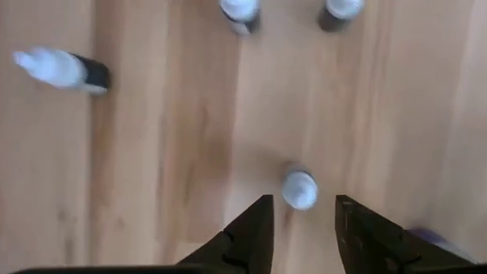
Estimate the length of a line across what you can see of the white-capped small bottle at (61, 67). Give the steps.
Actual span ≈ 1.8 cm
Opposite edges: (56, 87), (66, 51)
Span in the image = √((66 - 56)² + (87 - 51)²) = 37 px
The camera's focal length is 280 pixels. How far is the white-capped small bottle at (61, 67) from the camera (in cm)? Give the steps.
Depth = focal length · actual span / span in the image = 280 · 1.8 / 37 = 13.6 cm
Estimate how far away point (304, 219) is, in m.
0.180
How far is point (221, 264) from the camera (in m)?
0.058
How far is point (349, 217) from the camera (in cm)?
8.5
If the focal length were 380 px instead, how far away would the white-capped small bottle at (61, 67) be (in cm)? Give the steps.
Depth = focal length · actual span / span in the image = 380 · 1.8 / 37 = 18.5 cm
